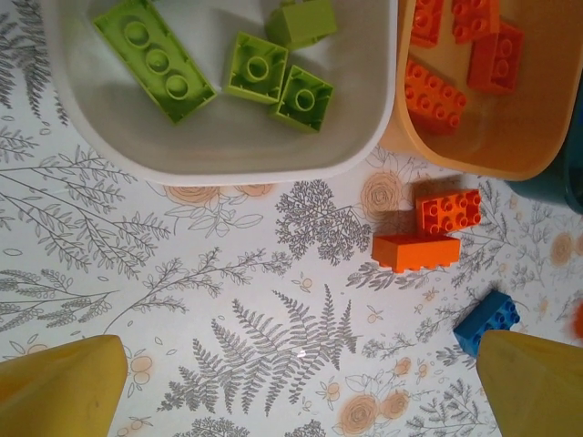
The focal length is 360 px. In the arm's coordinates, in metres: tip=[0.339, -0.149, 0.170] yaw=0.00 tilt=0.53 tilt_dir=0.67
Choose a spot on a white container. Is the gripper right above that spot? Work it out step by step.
White container: at (229, 159)
Spot straight below the gripper: (200, 244)
Offset right in the image: about 0.018 m
Offset up in the image: about 0.055 m
Image right, in the arm's axes = (cos(yaw), sin(yaw)) = (cos(0.00), sin(0.00)) = (1.000, 0.000)
Image up, in the arm's axes = (-sin(yaw), cos(yaw)) = (0.000, 1.000)
Move = offset right * image right + offset up * image up = 0.018 * (1.000, 0.000) + 0.055 * (0.000, 1.000) = (0.018, 0.055) m
New position = tip + move = (0.339, -0.149) + (0.018, 0.055) = (0.357, -0.094) m
Distance to move = sqrt(0.018^2 + 0.055^2) = 0.058 m
Lined up (within 0.02 m)? 0.058 >= 0.02, so no
